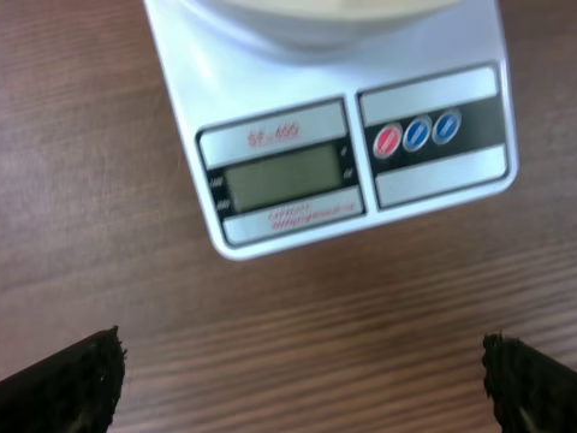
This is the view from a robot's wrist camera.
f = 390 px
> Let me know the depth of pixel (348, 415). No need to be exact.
Approximately 21 cm.
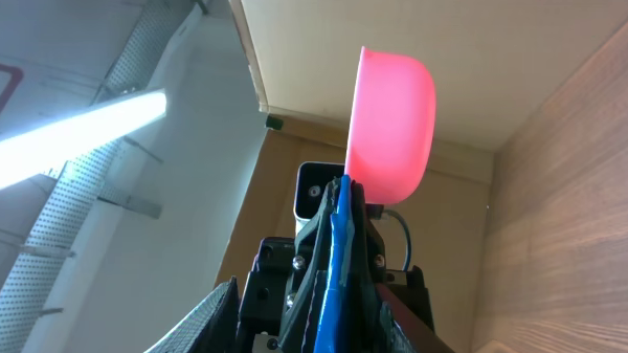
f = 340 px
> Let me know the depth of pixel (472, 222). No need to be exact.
Approximately 102 cm.
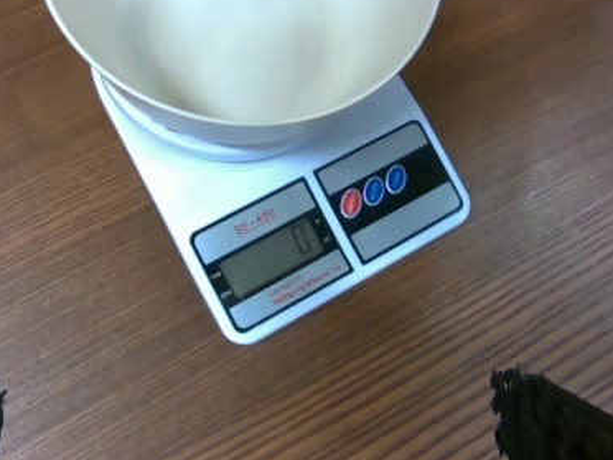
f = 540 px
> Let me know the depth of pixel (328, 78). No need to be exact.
Approximately 27 cm.
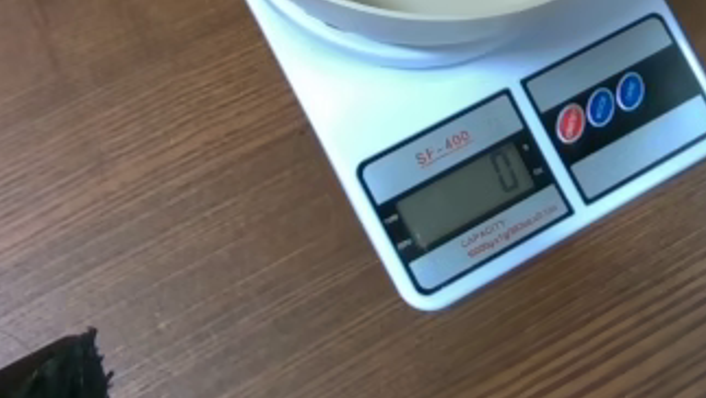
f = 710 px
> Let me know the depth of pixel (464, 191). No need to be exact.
Approximately 27 cm.
